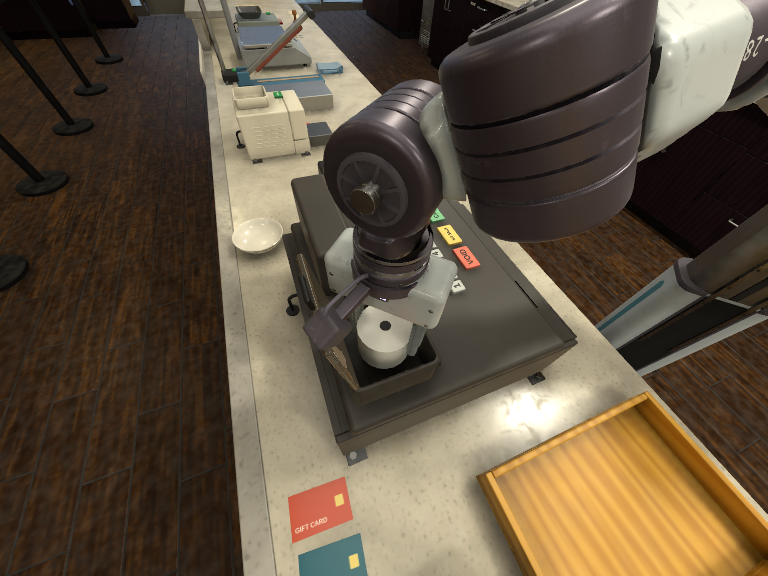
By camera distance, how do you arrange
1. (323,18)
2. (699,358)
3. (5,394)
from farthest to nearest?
(323,18) > (699,358) > (5,394)

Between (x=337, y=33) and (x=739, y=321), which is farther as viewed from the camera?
(x=337, y=33)

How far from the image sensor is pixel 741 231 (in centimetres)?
60.7

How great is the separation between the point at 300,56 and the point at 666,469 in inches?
77.67

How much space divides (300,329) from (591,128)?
0.565 m

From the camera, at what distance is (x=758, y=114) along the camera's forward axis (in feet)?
5.189

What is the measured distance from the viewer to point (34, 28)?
4105mm

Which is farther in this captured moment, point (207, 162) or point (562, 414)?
point (207, 162)

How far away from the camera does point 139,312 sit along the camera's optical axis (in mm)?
1608

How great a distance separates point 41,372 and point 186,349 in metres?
0.646

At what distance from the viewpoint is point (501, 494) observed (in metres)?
0.399

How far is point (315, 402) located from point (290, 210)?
1.768 feet

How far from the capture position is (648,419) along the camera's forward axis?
0.500 meters

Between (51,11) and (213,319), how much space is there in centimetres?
604.5

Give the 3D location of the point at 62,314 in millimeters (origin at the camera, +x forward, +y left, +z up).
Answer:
(1579, 1768, -146)

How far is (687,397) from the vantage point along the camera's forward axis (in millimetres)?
1457

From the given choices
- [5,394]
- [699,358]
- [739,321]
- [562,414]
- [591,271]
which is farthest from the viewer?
[591,271]

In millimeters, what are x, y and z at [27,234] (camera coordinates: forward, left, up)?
(1920, 2384, 358)

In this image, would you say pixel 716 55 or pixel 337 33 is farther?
pixel 337 33

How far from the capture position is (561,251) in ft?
6.723

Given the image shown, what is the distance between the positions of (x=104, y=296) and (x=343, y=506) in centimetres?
200.8

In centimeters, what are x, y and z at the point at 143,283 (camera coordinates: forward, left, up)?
(172.6, 144.5, 2.7)

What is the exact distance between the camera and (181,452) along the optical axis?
122.0cm
